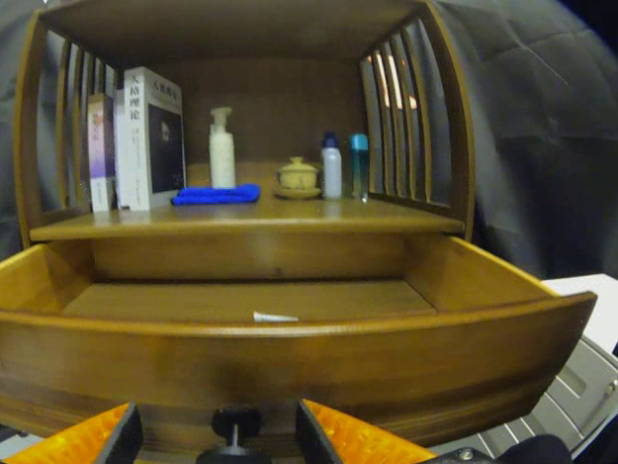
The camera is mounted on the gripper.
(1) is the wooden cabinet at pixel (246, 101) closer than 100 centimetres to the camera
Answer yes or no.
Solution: Yes
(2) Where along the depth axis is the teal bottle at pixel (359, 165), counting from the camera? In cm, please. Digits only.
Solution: 61.0
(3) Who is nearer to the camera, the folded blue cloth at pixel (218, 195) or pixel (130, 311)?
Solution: pixel (130, 311)
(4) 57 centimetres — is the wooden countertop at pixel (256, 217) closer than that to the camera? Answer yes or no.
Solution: Yes
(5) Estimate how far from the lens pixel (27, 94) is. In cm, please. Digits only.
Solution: 24.7
